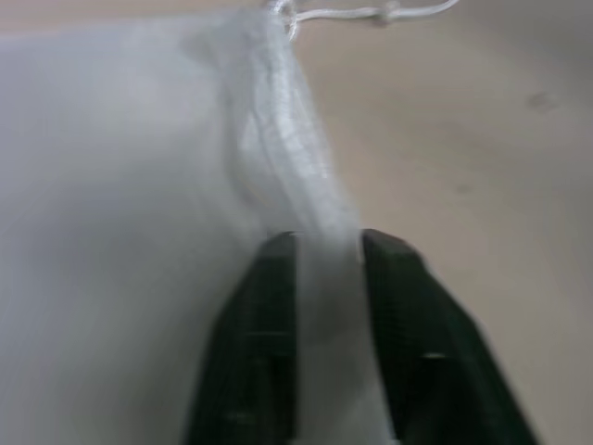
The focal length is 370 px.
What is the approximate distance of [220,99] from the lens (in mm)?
139

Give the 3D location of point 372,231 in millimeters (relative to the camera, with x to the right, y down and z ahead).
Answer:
(22, 2, 106)

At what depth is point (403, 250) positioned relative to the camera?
8.9 centimetres

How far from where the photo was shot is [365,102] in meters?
0.128

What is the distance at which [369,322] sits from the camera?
0.089 meters

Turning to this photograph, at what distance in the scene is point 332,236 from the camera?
106 millimetres

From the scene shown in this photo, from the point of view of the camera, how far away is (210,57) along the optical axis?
0.493 ft

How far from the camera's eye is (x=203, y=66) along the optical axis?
14.9 cm

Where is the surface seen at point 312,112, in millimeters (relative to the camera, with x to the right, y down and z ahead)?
(5, -37, 122)

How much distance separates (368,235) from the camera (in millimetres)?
99

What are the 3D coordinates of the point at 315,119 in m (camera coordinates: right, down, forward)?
(0.006, -0.034, 0.120)

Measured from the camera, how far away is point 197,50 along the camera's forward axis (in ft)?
0.503
